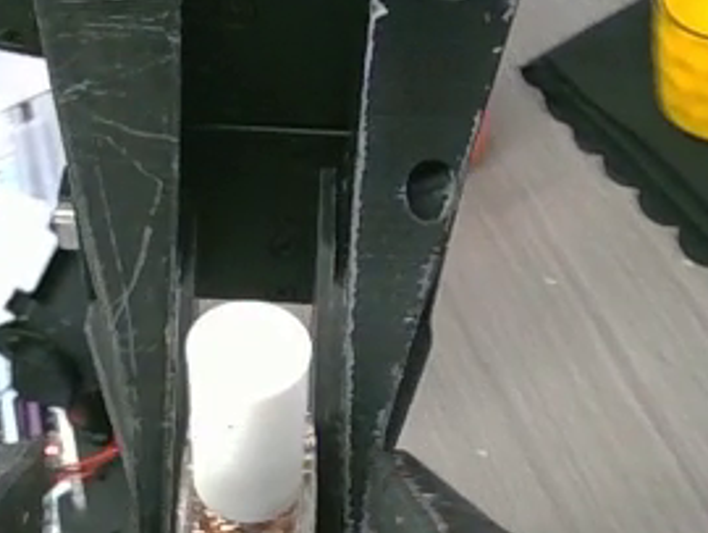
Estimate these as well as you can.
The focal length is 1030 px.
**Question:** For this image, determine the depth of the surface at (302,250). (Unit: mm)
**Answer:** 202

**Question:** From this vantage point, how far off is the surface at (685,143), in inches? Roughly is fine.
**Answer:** 25

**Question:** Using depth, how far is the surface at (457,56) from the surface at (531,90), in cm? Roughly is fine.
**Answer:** 55

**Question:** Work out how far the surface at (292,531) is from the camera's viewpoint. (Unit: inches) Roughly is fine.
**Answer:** 6

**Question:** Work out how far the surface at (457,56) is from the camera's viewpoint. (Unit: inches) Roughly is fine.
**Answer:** 6

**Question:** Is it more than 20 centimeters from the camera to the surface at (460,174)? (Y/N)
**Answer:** N

